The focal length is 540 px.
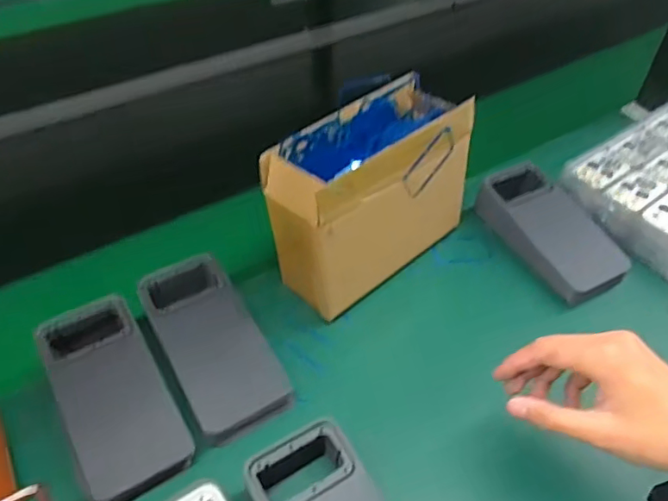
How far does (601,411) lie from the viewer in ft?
1.05

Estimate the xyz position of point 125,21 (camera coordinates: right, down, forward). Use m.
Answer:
(-0.551, -0.604, 1.461)

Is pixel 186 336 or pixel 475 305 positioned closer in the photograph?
pixel 186 336

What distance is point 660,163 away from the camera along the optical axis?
0.60 meters

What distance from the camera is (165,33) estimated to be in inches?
59.53

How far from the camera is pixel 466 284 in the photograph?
54.2 centimetres

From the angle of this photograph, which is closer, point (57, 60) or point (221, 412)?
point (221, 412)

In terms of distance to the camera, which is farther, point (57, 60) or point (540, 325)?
point (57, 60)

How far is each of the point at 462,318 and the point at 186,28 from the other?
4.334ft

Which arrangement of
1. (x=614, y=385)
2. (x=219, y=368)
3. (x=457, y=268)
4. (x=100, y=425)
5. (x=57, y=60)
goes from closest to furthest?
(x=614, y=385) < (x=100, y=425) < (x=219, y=368) < (x=457, y=268) < (x=57, y=60)

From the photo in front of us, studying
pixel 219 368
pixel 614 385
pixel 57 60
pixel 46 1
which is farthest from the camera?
pixel 57 60

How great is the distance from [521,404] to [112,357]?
1.041 feet

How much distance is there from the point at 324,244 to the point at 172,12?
1.30 meters

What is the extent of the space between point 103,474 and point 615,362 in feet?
1.16

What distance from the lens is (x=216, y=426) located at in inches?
16.09

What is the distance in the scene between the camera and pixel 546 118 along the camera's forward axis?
86.2cm

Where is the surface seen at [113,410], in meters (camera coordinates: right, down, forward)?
(-0.169, 0.123, 0.408)

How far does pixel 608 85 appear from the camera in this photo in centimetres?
78.0

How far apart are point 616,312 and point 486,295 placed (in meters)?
0.12

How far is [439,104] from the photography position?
49.2cm

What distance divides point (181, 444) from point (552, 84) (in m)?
0.79

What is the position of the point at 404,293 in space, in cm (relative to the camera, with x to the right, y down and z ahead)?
(7.1, 4.4, 53.2)

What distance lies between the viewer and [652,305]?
516 mm
